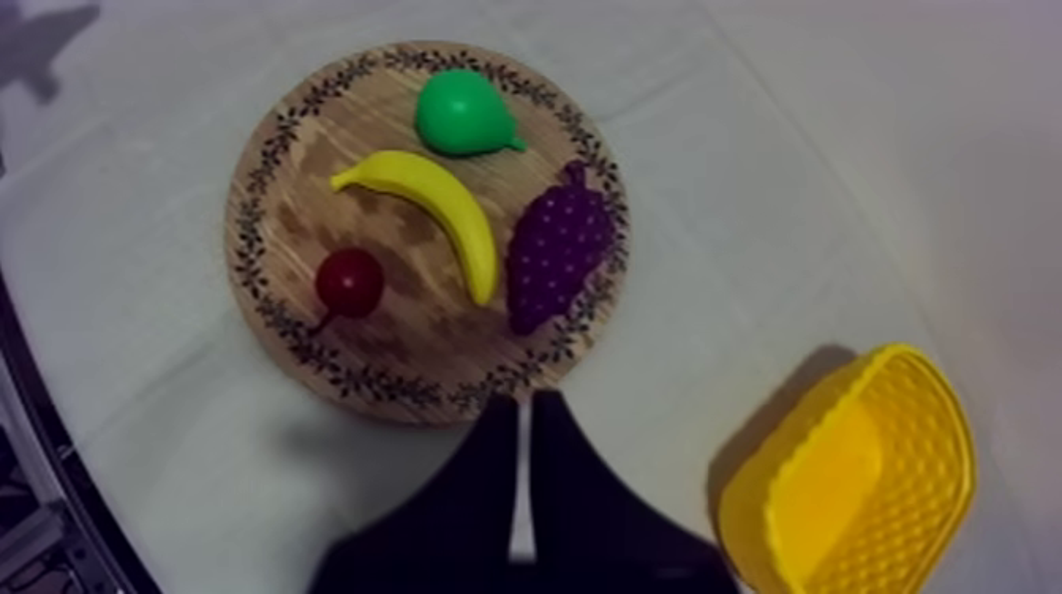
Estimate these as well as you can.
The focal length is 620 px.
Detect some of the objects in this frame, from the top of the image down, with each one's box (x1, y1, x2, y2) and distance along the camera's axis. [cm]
- round wooden board: [224, 43, 629, 425]; 42.0 cm
- green toy pear: [416, 70, 526, 156]; 42.0 cm
- yellow toy banana: [330, 150, 499, 305]; 42.0 cm
- purple toy grapes: [506, 161, 615, 335]; 41.6 cm
- red toy cherry: [311, 248, 384, 335]; 38.3 cm
- yellow plastic basket: [719, 344, 975, 594]; 49.4 cm

